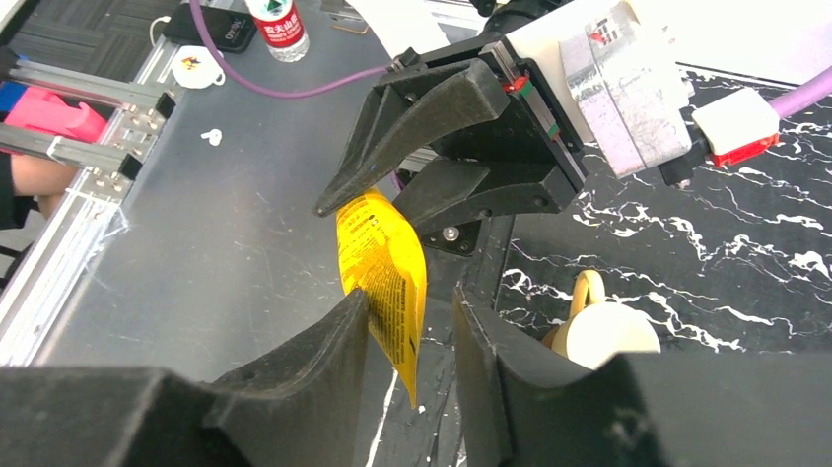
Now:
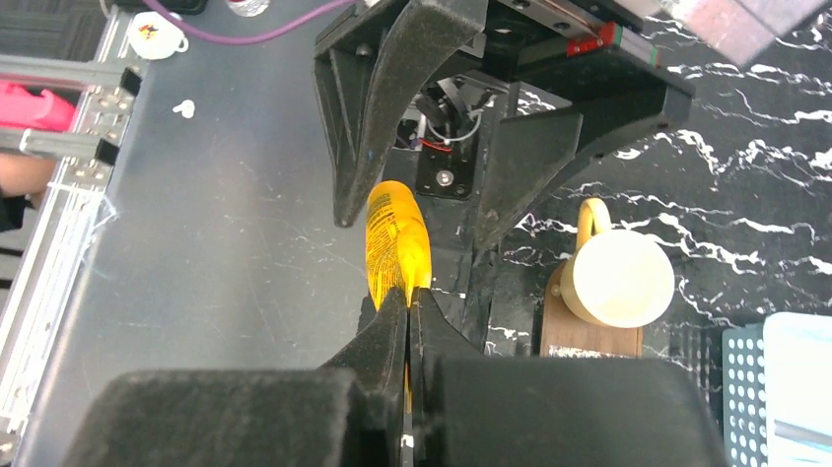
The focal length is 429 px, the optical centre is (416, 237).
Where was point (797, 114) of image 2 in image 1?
[779, 216]
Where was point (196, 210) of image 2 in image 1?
[207, 233]
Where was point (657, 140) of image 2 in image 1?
[650, 223]
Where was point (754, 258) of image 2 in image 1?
[735, 345]
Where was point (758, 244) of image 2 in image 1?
[739, 332]
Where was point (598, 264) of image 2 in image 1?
[590, 332]
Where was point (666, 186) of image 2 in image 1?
[657, 267]
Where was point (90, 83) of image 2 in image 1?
[126, 101]
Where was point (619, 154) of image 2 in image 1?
[615, 231]
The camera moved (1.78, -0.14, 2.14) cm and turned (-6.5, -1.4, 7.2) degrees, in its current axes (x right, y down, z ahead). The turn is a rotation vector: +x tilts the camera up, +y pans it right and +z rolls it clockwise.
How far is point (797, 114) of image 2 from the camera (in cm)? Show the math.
Same point in image 1: (779, 216)
Lens distortion: small
Corrected for the turn = (779, 216) rotated by (6.5, 1.4, -7.2) degrees = (795, 118)
Shift in y = 118 - 114 = 4 px, too small to triangulate
Estimated depth: about 49.4 cm
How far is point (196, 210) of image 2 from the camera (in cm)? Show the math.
Same point in image 1: (207, 233)
Lens distortion: small
Corrected for the turn = (207, 233) rotated by (6.5, 1.4, -7.2) degrees = (217, 210)
Shift in x = 217 - 196 = 21 px
Pixels from centre = 217 - 416 = -199 px
Depth = (focal length * move right - pixels from centre * move ahead) / shift = (429 * 1.78 - (-199) * 2.14) / 21 = (763.62 - (-425.86)) / 21 = 1189.48 / 21 = 56.6 cm
